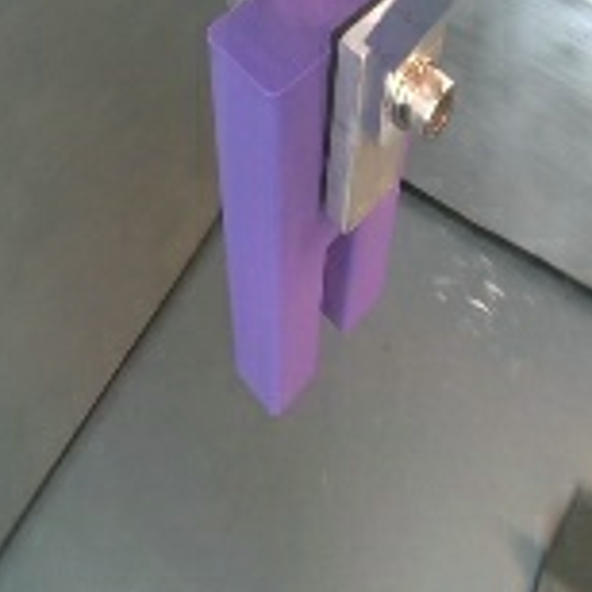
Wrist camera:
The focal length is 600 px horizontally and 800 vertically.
Question: Determine the distance from the spot at (244, 336) to the spot at (401, 463).
A. 194 mm B. 135 mm
Answer: A

Question: Tell me the distance from the viewpoint to the spot at (1, 297).
A. 589 mm B. 316 mm
Answer: B

Question: From the camera's point of view, is the spot at (401, 463) more than 700 mm away?
A. Yes B. No
Answer: B

Question: Tell me the distance from the camera to the spot at (520, 24).
A. 396 mm B. 859 mm C. 1265 mm D. 583 mm
Answer: A

Question: checking depth order, the spot at (244, 336) or the spot at (74, 78) nearer the camera?
A. the spot at (244, 336) B. the spot at (74, 78)
Answer: A

Question: What is the distance between the camera and the spot at (40, 520)?
A. 330 mm B. 230 mm C. 160 mm
Answer: A

Question: From the camera's point of view, is the spot at (567, 482) more than 720 mm away?
A. No B. Yes
Answer: A

Question: The spot at (40, 520) is how far from the spot at (567, 482)?
A. 298 mm B. 200 mm
Answer: A

